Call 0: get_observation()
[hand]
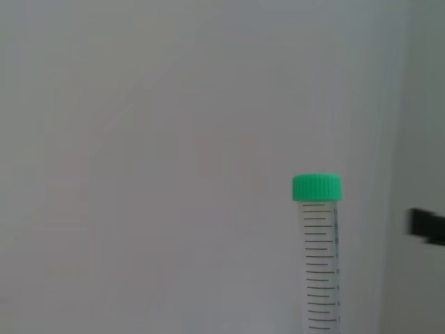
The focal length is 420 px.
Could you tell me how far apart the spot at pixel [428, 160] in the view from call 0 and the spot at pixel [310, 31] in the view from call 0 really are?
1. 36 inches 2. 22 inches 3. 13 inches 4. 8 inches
3. 13 inches
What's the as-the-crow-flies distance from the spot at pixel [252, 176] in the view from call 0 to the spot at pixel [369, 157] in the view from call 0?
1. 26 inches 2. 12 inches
2. 12 inches
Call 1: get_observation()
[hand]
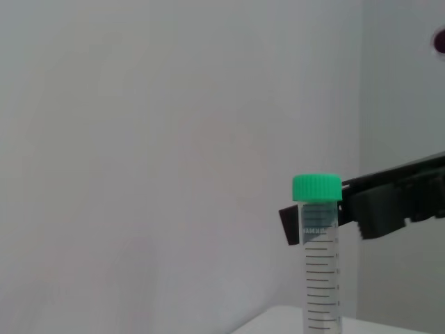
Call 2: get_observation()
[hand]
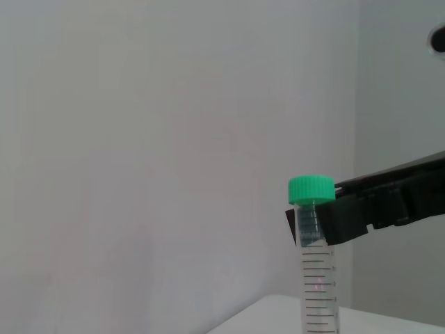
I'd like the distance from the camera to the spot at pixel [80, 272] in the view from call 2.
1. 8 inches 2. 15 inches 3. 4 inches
2. 15 inches
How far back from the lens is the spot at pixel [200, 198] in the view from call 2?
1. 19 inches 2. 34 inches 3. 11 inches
1. 19 inches
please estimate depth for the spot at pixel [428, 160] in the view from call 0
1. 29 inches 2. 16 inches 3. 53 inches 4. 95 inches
1. 29 inches
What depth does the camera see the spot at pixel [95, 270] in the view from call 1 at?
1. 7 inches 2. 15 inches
2. 15 inches
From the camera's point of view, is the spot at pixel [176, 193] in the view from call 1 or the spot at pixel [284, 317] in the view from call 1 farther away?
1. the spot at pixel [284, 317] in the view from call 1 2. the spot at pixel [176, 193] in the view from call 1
1. the spot at pixel [284, 317] in the view from call 1
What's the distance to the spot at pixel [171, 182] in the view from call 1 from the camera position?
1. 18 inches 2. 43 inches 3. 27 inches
1. 18 inches
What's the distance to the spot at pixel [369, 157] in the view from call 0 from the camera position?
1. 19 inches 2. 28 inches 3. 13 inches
2. 28 inches
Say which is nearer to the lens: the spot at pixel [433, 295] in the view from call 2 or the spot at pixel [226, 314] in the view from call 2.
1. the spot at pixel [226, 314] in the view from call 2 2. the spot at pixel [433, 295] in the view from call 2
1. the spot at pixel [226, 314] in the view from call 2
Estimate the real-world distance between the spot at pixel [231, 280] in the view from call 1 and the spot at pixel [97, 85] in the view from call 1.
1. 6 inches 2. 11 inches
2. 11 inches
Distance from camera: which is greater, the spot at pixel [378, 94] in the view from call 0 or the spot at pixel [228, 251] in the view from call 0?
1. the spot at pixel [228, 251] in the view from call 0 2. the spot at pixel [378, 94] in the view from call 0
2. the spot at pixel [378, 94] in the view from call 0
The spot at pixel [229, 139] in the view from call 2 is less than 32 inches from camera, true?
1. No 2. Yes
2. Yes
